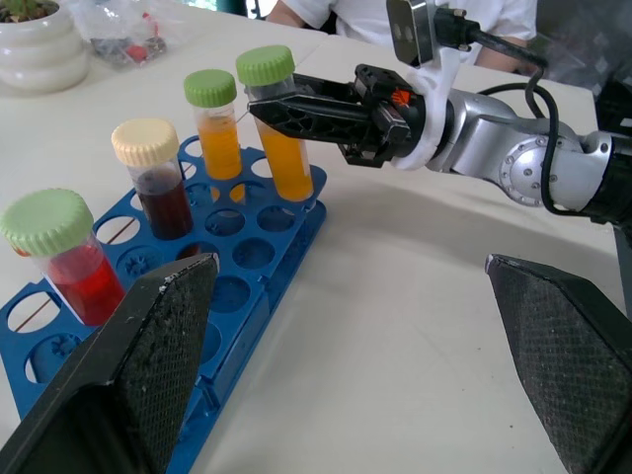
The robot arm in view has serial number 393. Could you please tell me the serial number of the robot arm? The robot arm's serial number is 393.
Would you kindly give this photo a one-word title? Robotics
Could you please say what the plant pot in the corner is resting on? The plant pot is on the table.
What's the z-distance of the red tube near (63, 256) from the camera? Approximately 186mm.
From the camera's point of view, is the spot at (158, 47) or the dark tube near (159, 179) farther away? The spot at (158, 47).
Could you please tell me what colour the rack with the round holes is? The rack is blue.
